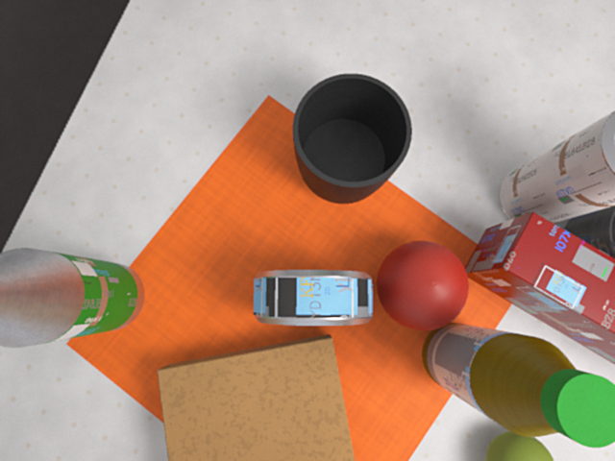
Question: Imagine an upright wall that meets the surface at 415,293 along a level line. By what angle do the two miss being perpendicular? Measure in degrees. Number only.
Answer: 25

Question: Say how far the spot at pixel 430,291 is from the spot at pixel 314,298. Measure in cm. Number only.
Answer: 8.1

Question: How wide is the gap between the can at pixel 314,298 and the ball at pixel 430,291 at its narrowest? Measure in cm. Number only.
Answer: 0.6

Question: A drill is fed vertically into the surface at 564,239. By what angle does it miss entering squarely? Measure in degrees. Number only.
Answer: 0

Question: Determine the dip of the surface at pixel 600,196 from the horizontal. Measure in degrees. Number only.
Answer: 90

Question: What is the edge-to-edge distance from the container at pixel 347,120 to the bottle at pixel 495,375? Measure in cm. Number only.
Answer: 11.7

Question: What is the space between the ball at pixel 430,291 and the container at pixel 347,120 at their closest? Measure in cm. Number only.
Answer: 4.6

